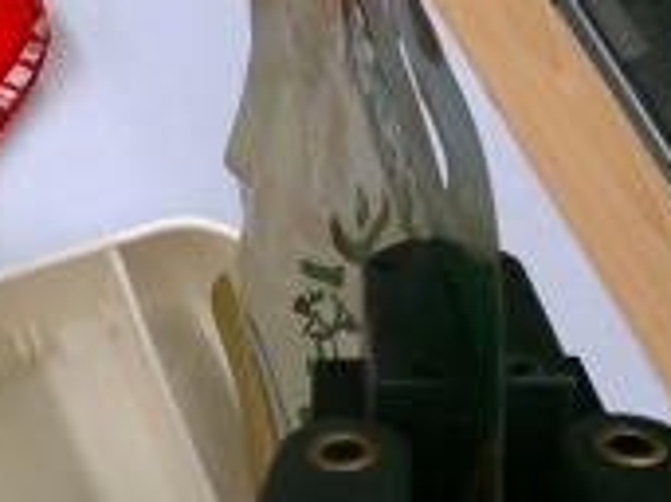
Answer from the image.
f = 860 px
How far is the spot at x=217, y=25 from where the picture was taken in inches?
12.5 in
Please report the distance between the lens and the spot at x=111, y=390. Use inches.
10.2 in
Is the camera closer to the spot at x=21, y=92 than to the spot at x=402, y=398?
no
What's nearer the camera in this picture, the spot at x=84, y=272 or the spot at x=594, y=449?
the spot at x=594, y=449
Tell me the distance from the viewpoint to the spot at x=162, y=413. Use inches.
10.2 in
Give me the direct distance from the spot at x=84, y=272 to the spot at x=21, y=92. Use inches.
3.3 in
